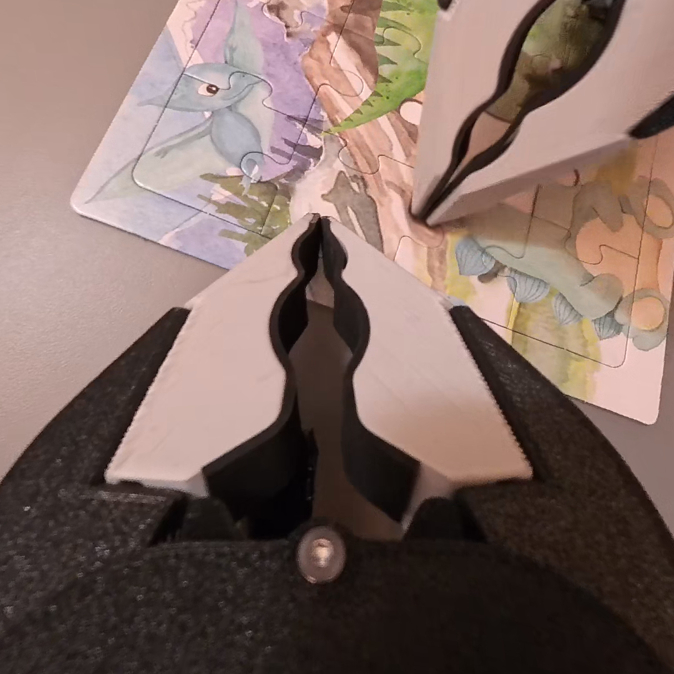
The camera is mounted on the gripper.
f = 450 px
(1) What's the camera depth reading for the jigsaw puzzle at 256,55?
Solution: 0.152 m.
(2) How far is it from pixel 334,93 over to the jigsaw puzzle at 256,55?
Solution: 0.032 m.
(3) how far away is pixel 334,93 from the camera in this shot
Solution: 0.157 m.
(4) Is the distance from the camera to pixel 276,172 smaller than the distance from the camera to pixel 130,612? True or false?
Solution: False.
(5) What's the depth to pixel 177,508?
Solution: 0.064 m.
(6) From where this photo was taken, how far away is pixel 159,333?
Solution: 0.088 m.
